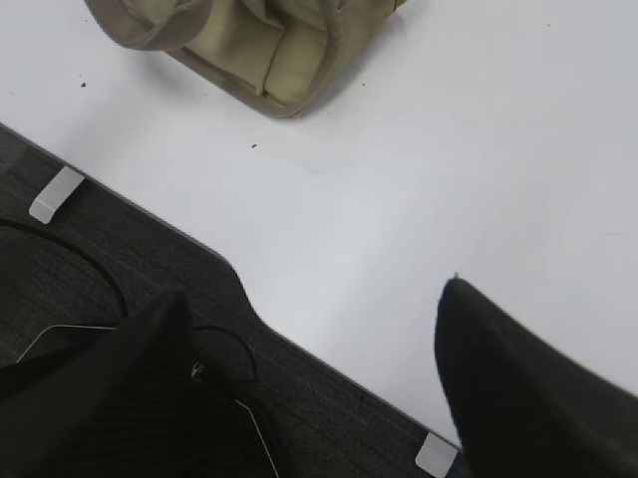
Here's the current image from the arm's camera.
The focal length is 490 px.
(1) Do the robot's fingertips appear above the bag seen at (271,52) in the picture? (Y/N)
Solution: N
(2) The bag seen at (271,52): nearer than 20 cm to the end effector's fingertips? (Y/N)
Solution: N
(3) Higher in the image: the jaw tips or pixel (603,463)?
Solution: the jaw tips
